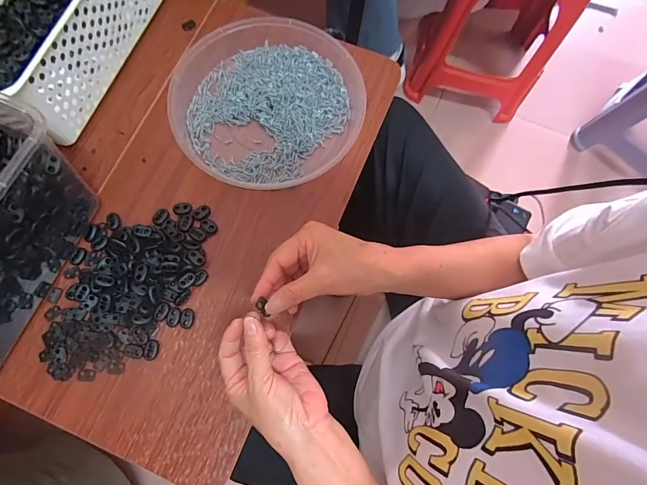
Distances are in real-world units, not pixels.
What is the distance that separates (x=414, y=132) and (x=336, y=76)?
145mm

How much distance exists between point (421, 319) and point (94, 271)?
380 millimetres

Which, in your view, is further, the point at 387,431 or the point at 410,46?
the point at 410,46

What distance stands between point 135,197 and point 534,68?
105.0 cm

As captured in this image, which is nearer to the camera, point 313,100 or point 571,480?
point 571,480

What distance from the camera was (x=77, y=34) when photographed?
38.8 centimetres

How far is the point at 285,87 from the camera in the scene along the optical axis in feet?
1.542

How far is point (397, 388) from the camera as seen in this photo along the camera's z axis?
0.374 metres

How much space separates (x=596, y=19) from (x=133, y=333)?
1.644 m

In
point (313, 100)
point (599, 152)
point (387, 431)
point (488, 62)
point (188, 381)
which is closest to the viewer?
point (387, 431)

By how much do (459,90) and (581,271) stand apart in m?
0.970

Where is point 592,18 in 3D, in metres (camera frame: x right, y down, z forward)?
(0.861, -0.716, 1.287)

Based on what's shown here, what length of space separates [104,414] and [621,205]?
51.1cm

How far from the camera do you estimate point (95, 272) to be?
38.0 centimetres

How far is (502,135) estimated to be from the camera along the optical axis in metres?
1.162

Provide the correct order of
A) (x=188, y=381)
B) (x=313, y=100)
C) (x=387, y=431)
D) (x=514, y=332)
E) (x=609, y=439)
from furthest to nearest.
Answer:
(x=313, y=100), (x=188, y=381), (x=387, y=431), (x=514, y=332), (x=609, y=439)

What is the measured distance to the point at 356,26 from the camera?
36.72 inches

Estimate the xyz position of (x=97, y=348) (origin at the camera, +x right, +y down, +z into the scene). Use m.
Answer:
(-0.250, 0.118, 0.368)

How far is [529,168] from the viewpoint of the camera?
46.52 inches

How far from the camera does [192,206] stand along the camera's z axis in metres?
0.426

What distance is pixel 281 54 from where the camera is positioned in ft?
1.624

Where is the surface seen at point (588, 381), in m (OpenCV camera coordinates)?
(0.148, 0.079, 0.207)

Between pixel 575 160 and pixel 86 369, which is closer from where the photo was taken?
pixel 86 369
